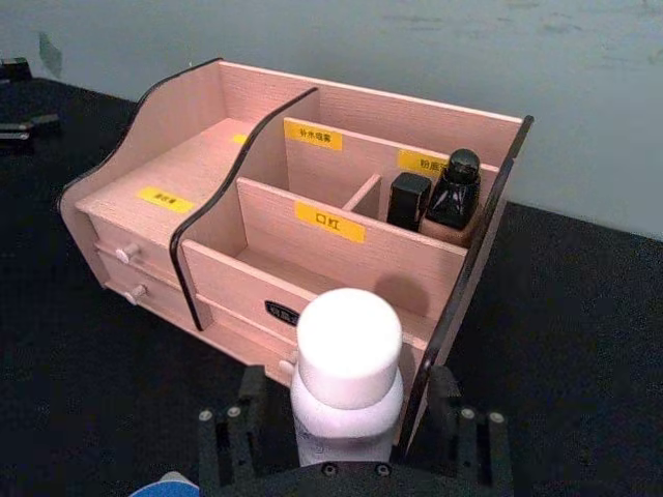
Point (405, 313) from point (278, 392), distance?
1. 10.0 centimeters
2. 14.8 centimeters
1.
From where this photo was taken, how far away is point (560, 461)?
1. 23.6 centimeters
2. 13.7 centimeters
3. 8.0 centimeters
1.
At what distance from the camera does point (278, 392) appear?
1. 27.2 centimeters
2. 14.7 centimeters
1.
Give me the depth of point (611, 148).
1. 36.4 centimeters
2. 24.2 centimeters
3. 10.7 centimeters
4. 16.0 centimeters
1.
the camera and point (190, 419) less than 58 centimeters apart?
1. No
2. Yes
2.
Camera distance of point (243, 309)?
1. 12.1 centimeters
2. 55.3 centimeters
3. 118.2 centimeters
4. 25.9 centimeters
4.
